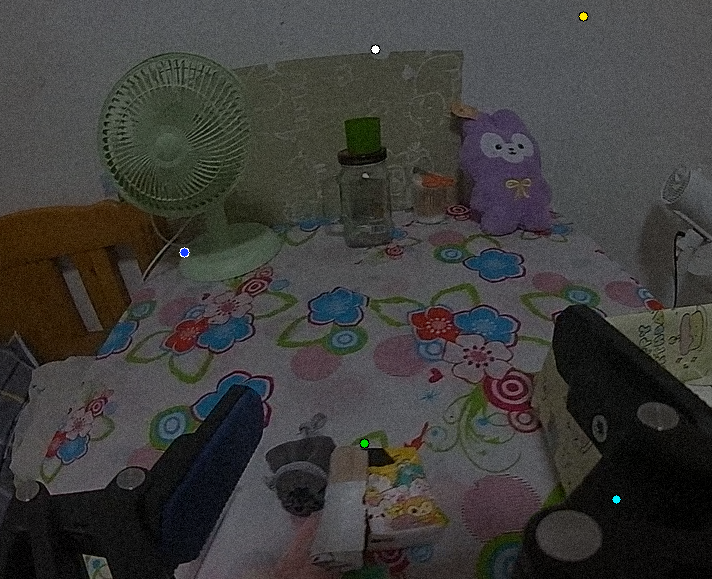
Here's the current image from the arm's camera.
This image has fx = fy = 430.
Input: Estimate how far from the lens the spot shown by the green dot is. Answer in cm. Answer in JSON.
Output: {"value_cm": 33.8}
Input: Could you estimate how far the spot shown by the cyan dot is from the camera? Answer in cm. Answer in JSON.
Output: {"value_cm": 4.3}
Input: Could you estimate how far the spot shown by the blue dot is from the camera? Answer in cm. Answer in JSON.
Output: {"value_cm": 66.4}
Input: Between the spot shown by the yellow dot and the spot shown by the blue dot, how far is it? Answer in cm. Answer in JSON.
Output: {"value_cm": 82.2}
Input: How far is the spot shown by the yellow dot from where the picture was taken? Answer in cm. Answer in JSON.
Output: {"value_cm": 57.8}
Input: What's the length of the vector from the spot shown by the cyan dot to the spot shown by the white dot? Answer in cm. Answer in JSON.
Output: {"value_cm": 72.0}
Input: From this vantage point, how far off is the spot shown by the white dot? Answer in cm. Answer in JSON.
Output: {"value_cm": 62.5}
